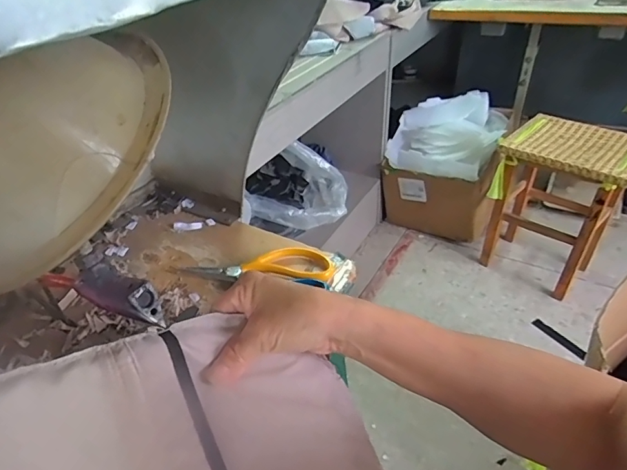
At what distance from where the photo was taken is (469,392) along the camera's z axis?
32.9 cm

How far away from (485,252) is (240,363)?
62.03 inches

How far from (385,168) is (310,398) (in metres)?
1.518

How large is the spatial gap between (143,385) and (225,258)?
0.264 m

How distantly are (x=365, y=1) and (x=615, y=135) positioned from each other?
0.850 meters

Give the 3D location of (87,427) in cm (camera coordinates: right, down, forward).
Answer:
(-14.2, 12.1, 26.9)

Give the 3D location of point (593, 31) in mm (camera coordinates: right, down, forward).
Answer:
(899, -656, 1527)

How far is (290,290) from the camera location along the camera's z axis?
0.333 meters

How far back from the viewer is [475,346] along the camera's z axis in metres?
0.340

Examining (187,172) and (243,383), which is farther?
(187,172)

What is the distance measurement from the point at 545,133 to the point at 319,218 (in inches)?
30.23

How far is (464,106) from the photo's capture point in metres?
1.858

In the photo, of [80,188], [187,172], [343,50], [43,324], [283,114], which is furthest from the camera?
[343,50]

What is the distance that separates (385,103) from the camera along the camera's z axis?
164.7 cm

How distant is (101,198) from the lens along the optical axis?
0.836ft

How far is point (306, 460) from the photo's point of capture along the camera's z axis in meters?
0.315

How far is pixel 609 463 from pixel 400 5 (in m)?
1.546

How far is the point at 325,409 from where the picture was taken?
0.339 metres

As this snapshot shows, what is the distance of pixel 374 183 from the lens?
1.851 m

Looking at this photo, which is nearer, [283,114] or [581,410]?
[581,410]

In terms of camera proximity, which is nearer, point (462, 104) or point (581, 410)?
point (581, 410)

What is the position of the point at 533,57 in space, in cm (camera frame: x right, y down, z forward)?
(84.0, -68.6, 180.2)

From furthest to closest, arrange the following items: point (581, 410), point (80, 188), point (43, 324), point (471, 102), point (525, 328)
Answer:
point (471, 102)
point (525, 328)
point (43, 324)
point (581, 410)
point (80, 188)
